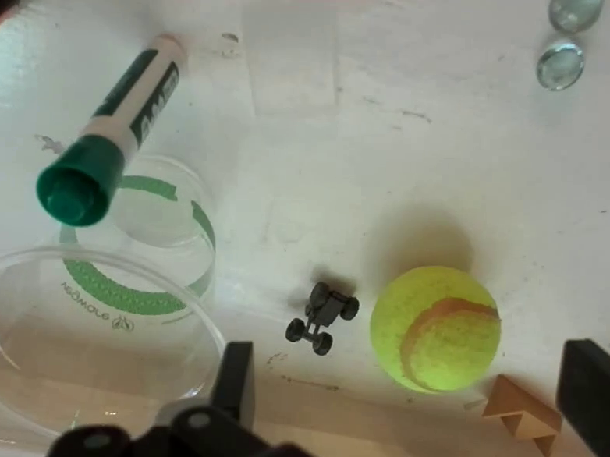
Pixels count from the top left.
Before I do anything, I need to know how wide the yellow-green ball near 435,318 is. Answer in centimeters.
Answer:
6.0 cm
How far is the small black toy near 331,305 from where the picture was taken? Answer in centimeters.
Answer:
30.1 cm
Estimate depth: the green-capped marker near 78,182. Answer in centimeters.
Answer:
14.3 cm
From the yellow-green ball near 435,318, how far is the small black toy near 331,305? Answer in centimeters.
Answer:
6.3 cm
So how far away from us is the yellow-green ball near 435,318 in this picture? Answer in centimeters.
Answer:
25.6 cm
